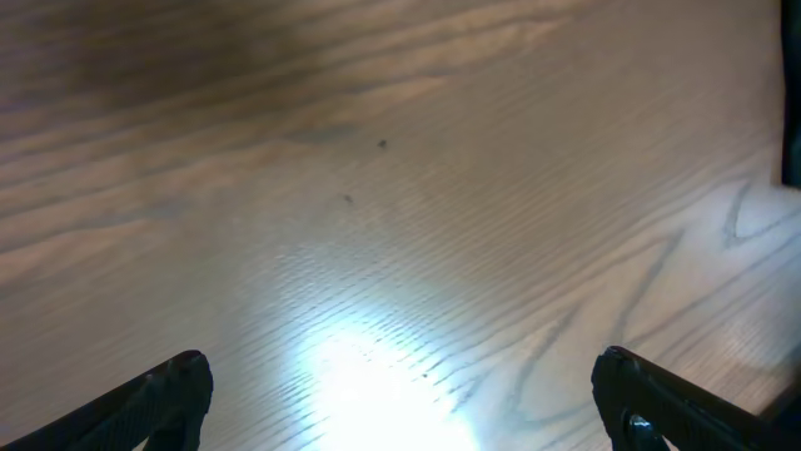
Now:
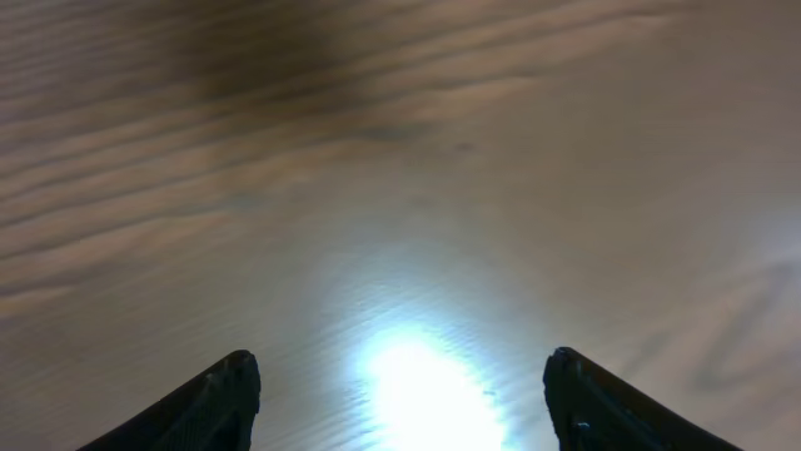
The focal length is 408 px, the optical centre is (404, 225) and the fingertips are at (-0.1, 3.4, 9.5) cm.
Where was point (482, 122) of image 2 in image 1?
[397, 121]
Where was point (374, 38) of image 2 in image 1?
[289, 44]
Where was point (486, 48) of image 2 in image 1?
[397, 51]
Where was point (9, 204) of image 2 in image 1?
out of view
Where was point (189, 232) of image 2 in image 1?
[107, 243]
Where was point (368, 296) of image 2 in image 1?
[296, 294]
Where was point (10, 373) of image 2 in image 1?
out of view
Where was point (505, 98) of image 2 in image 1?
[417, 97]
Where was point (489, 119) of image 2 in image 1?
[404, 118]
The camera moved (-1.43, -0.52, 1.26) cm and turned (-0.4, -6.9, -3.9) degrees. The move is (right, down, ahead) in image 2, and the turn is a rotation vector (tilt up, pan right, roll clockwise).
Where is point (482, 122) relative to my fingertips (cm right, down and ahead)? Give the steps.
Same point in image 1: (397, 121)
Lens distortion: small
With the camera's turn undone = (397, 121) rotated by (0.4, 6.9, 3.9) degrees = (454, 119)
Shift in x = 454 − 482 = -28 px
Pixels from centre = 454 − 404 = 50 px
Depth = (focal length × move right − pixels from centre × move ahead) ÷ shift = (408 × (-1.43) − 50 × 1.26) ÷ (-28) = (-583.44 − 63) ÷ (-28) = -646.44 ÷ (-28) = 23.1 cm
Right of the camera = (x − centre x) × depth ÷ focal length = (482 − 404) × 23.1 ÷ 408 = 4.4 cm
Down from the camera = (y − centre y) × depth ÷ focal length = (122 − 225) × 23.1 ÷ 408 = -5.8 cm
From the fingertips = (right, down, depth) − fingertips = (4.4, -5.8, 23.1) − (-0.1, 3.4, 9.5) = (4.5, -9.2, 13.6) cm
If I closed now, would that point be between the fingertips? no
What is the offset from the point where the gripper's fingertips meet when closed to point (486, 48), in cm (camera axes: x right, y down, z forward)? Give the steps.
Same point in image 1: (397, 51)
Lens distortion: small
With the camera's turn undone = (397, 51) rotated by (0.4, 6.9, 3.9) degrees = (458, 48)
Shift in x = 458 − 486 = -28 px
Pixels from centre = 458 − 404 = 54 px
Depth = (focal length × move right − pixels from centre × move ahead) ÷ shift = (408 × (-1.43) − 54 × 1.26) ÷ (-28) = (-583.44 − 68.04) ÷ (-28) = -651.48 ÷ (-28) = 23.3 cm
Right of the camera = (x − centre x) × depth ÷ focal length = (486 − 404) × 23.3 ÷ 408 = 4.7 cm
Down from the camera = (y − centre y) × depth ÷ focal length = (48 − 225) × 23.3 ÷ 408 = -10.1 cm
From the fingertips = (right, down, depth) − fingertips = (4.7, -10.1, 23.3) − (-0.1, 3.4, 9.5) = (4.8, -13.5, 13.8) cm
If I closed now, would that point be between the fingertips? no
